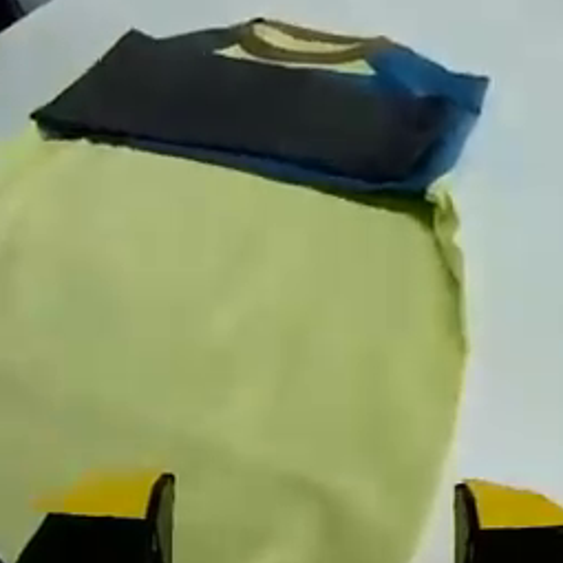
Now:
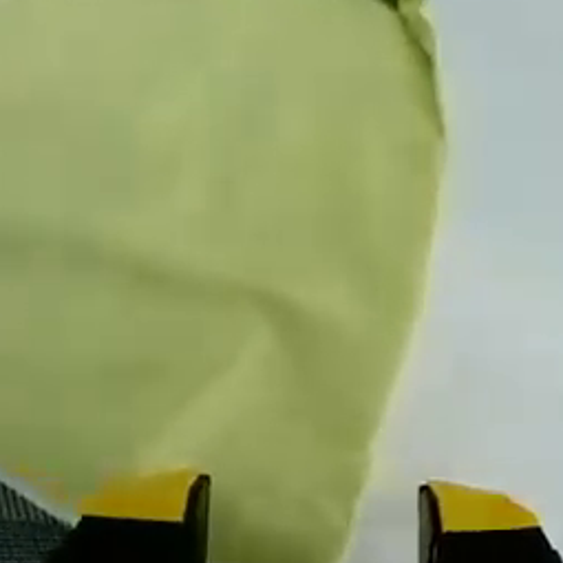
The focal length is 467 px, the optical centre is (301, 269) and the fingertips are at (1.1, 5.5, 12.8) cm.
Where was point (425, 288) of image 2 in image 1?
[444, 485]
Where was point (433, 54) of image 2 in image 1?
[462, 279]
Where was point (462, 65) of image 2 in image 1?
[487, 259]
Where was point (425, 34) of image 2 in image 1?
[455, 259]
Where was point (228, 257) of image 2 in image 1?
[273, 453]
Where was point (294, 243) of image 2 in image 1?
[332, 447]
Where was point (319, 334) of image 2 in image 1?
[349, 522]
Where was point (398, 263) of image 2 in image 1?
[420, 466]
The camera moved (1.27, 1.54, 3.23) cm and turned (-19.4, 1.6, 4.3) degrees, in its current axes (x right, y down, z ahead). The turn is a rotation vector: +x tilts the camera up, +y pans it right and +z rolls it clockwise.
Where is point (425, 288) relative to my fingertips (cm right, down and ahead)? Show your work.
Same point in image 1: (444, 485)
Lens distortion: too large to triangulate
Depth by eye ≈ 14.4 cm
Right of the camera = (x − centre x) × depth ÷ focal length = (425 − 301) × 14.4 ÷ 467 = 3.8 cm
Down from the camera = (y − centre y) × depth ÷ focal length = (288 − 269) × 14.4 ÷ 467 = 0.6 cm
From the fingertips = (right, down, depth) − fingertips = (3.8, 0.6, 14.4) − (1.1, 5.5, 12.8) = (2.7, -4.9, 1.6) cm
Between the fingers? no
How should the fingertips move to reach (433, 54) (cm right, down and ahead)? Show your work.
Same point in image 1: (462, 279)
Lens distortion: too large to triangulate
Depth by eye ≈ 16.5 cm
Right of the camera ≈ 5.2 cm
Down from the camera ≈ -8.5 cm
From the fingertips = (right, down, depth) − fingertips = (5.2, -8.5, 16.5) − (1.1, 5.5, 12.8) = (4.1, -14.0, 3.7) cm
Between the fingers? no
